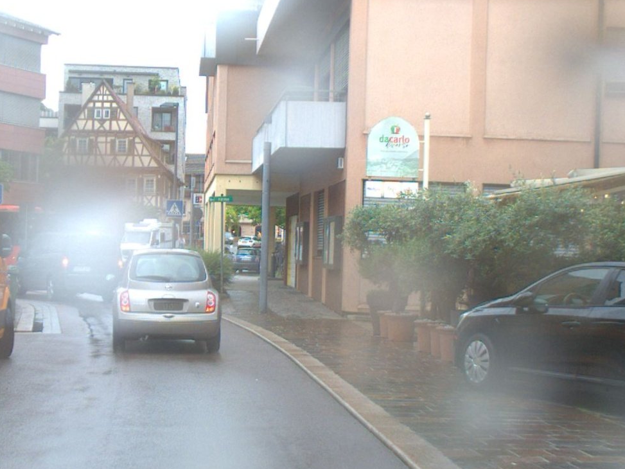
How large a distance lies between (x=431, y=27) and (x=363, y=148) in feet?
10.1

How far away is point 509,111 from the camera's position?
24.3 m

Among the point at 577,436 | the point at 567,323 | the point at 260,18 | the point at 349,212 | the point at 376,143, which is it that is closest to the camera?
the point at 567,323

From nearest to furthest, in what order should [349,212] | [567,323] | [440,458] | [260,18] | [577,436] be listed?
[567,323], [440,458], [577,436], [349,212], [260,18]

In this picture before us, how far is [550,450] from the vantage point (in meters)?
7.76

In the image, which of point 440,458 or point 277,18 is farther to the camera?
point 277,18

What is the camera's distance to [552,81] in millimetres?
24414

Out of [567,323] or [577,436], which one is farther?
[577,436]

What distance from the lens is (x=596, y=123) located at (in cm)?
2419

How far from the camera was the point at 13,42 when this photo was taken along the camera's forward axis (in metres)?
55.8

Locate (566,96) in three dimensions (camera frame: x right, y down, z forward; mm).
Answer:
(5770, -3015, 24438)

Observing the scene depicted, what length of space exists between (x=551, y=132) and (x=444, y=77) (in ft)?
8.94

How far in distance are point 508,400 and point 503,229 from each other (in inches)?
124

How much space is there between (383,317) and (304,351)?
410 centimetres

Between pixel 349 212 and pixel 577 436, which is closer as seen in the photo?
pixel 577 436

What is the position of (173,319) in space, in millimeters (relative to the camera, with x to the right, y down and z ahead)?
(-2019, 1176, 14953)

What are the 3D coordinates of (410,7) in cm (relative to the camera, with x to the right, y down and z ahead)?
(222, -494, 2404)

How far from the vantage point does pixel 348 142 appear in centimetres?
2402

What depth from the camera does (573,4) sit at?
24465mm

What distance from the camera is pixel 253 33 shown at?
32706mm

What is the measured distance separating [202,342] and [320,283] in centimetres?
1274

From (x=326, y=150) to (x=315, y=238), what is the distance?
5.22 metres

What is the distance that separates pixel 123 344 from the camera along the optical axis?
49.2ft
